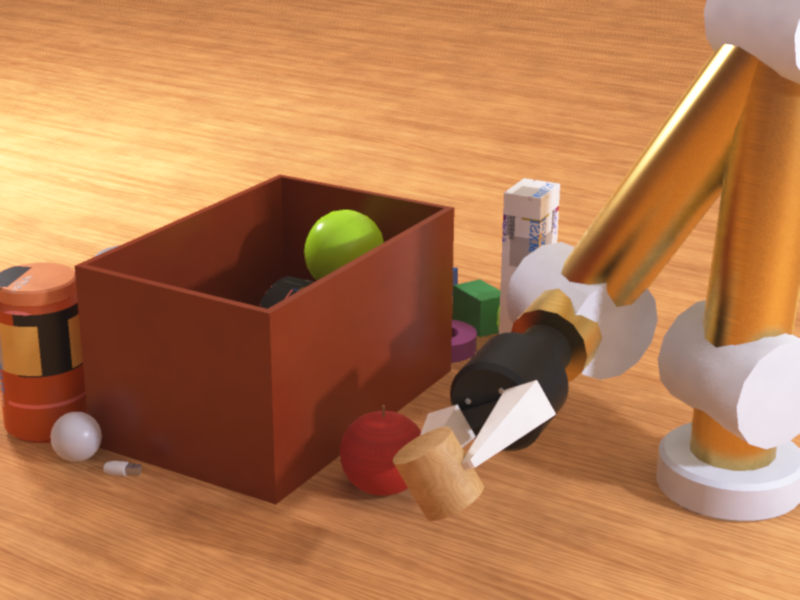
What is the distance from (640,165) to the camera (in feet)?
3.737

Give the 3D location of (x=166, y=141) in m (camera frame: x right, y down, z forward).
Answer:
(-0.353, -0.240, 2.152)

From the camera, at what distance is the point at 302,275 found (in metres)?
1.454

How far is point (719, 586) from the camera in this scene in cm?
106.0

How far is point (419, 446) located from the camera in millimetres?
1037

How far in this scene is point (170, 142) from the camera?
7.044 feet

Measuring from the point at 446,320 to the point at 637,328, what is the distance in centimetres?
22.4

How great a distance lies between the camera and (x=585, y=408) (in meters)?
1.331

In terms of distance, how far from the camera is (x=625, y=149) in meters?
2.124

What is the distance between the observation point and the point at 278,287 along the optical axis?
4.498 feet

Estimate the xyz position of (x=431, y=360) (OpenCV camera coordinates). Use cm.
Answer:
(3.0, 5.8, 136.3)

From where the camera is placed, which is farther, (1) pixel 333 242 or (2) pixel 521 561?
(1) pixel 333 242

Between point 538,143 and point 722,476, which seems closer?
point 722,476

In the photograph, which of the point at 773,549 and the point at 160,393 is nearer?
the point at 773,549

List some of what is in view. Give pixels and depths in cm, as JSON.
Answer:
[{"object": "plug", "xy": [122, 468], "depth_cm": 120.3}, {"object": "block", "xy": [477, 306], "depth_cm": 147.2}]

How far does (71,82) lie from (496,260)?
1.109 metres

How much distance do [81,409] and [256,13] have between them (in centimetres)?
194.1

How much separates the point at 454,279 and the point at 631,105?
89.6cm
